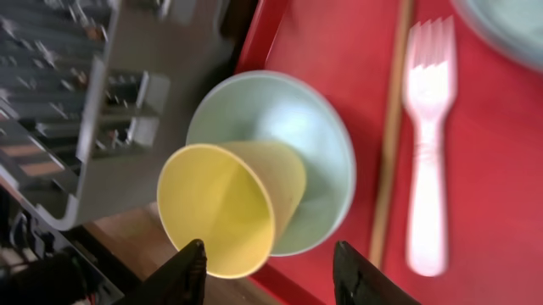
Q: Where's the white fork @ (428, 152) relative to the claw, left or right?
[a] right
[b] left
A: [a] right
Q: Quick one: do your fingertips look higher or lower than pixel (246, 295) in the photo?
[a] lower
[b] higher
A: [b] higher
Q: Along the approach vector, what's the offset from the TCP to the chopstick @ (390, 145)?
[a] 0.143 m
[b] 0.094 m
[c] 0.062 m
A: [b] 0.094 m
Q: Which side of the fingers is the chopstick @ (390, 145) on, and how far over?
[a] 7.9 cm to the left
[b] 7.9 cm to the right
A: [b] 7.9 cm to the right
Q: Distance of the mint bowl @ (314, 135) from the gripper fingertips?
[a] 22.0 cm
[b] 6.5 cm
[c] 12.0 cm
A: [c] 12.0 cm
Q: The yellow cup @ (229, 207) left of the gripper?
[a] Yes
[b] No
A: [a] Yes
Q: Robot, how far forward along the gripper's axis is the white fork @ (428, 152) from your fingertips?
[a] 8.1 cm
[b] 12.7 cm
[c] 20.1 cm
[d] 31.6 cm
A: [a] 8.1 cm
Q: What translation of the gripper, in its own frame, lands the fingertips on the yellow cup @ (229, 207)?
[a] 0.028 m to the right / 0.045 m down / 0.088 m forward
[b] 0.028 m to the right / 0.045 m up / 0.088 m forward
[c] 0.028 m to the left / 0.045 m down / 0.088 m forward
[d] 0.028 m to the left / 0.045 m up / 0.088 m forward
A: [c] 0.028 m to the left / 0.045 m down / 0.088 m forward
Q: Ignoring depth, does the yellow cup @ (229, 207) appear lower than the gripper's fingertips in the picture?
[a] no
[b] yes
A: [a] no
